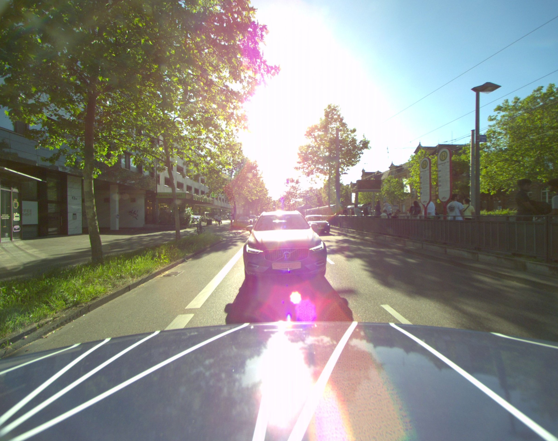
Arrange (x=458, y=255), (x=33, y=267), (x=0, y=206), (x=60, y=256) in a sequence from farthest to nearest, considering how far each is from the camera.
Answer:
(x=0, y=206) → (x=60, y=256) → (x=33, y=267) → (x=458, y=255)

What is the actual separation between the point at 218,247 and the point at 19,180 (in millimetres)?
10381

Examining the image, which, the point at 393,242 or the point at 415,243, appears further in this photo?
the point at 393,242

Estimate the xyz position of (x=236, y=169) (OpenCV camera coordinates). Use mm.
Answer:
(-5023, -6020, 25050)

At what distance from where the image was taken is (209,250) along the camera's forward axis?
10.4 m

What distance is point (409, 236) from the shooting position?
8242 mm

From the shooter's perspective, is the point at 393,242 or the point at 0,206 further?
the point at 0,206

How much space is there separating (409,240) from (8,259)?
15175 millimetres

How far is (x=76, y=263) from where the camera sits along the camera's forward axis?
748 cm

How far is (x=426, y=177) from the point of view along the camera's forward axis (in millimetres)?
7459

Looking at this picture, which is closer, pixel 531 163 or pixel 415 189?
pixel 531 163

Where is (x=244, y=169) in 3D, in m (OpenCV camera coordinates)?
(-4.20, -6.33, 26.02)

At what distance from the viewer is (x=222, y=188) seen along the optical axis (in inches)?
1052

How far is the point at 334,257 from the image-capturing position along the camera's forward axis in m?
7.84

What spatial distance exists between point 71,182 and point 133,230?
23.7 ft

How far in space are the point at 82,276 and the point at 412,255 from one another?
926 centimetres

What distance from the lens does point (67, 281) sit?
4.57 m

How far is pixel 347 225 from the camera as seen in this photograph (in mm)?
15166

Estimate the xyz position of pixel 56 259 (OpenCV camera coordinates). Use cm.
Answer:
(-830, 144, 810)

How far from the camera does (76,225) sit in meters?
15.6

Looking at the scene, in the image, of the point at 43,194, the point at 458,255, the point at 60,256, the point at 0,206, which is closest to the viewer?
the point at 458,255

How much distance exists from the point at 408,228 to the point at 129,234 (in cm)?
1968

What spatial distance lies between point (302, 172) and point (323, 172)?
13.4 feet
